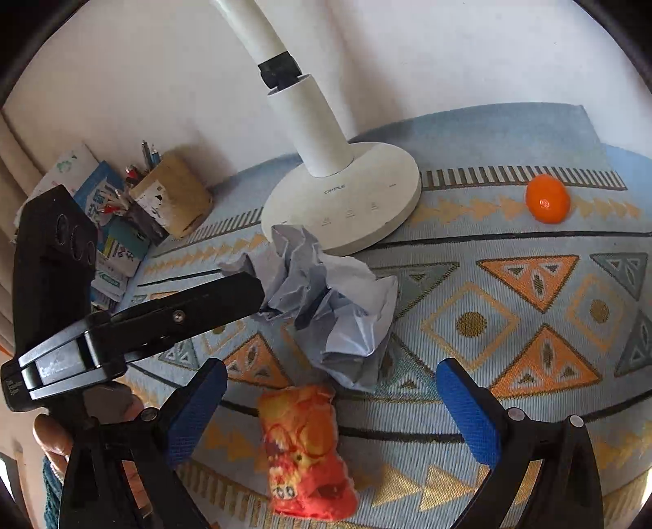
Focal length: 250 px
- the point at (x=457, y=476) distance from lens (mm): 86
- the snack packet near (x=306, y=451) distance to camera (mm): 104
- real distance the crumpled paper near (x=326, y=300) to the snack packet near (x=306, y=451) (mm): 77
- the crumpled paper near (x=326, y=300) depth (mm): 124
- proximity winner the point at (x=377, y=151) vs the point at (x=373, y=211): point at (x=373, y=211)
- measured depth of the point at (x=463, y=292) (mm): 136
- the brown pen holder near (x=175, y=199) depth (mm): 291
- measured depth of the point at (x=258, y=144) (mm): 289
